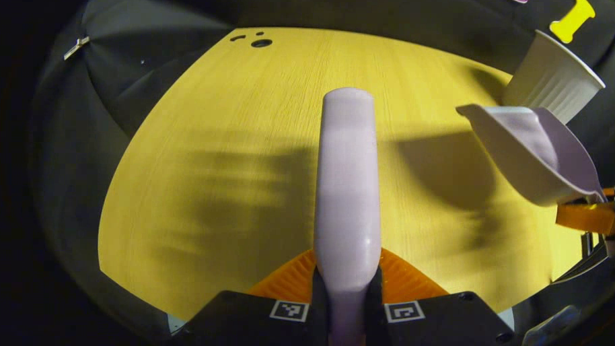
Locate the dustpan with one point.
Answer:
(533, 151)

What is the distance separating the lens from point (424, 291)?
0.078 m

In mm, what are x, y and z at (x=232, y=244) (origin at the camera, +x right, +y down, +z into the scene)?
(-80, 84, 205)

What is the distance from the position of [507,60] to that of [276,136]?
747 millimetres

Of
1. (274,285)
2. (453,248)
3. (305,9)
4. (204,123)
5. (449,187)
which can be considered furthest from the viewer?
(305,9)

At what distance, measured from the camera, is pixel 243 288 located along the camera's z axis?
0.182m

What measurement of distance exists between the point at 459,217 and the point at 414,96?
24.5 centimetres

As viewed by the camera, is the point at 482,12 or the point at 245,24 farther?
the point at 245,24

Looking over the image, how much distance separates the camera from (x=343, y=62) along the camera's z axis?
14.48 inches

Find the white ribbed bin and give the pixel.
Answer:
(554,80)

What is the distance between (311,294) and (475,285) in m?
0.224

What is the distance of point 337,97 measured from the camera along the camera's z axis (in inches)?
5.47

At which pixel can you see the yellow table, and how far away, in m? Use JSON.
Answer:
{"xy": [218, 127], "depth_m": 0.281}

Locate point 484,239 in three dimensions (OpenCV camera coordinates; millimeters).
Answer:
(217, 107, 193)

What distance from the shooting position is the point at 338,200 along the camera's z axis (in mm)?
115

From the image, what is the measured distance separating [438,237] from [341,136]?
0.183 meters

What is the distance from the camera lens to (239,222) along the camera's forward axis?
217 mm

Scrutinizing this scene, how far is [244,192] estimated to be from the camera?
0.765 feet

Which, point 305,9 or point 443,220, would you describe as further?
point 305,9

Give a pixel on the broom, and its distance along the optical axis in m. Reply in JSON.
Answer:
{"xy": [348, 188], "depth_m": 0.117}

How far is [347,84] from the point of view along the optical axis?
1.084 feet
